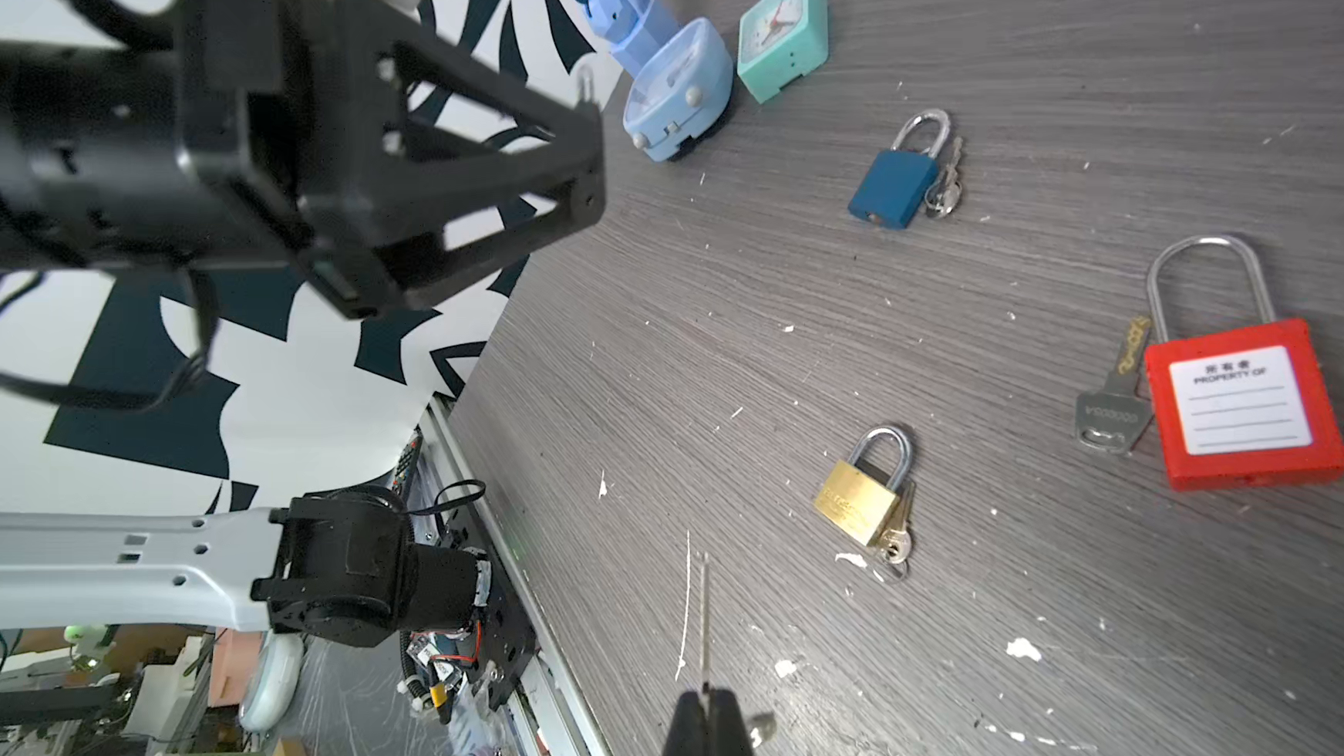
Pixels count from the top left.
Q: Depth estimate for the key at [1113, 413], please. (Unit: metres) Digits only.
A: 0.20
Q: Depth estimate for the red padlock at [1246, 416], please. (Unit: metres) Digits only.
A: 0.16
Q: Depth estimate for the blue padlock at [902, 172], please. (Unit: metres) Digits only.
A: 0.28
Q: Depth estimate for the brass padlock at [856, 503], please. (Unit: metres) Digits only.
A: 0.25
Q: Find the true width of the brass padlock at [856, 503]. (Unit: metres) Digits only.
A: 0.03
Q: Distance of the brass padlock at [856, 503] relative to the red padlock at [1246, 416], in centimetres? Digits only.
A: 13
